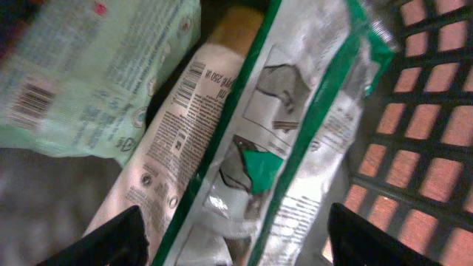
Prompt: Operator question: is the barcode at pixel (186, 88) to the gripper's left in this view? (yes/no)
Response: Yes

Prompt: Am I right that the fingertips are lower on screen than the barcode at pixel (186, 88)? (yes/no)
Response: Yes.

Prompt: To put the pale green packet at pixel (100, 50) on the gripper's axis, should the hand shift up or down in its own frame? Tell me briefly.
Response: The gripper should go up.

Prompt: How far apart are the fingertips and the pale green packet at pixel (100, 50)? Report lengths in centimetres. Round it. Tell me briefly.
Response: I estimate 10 centimetres.

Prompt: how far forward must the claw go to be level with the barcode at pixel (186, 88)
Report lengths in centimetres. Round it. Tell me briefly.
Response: 6 centimetres more.

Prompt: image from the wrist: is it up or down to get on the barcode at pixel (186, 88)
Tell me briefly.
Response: I'd say up.

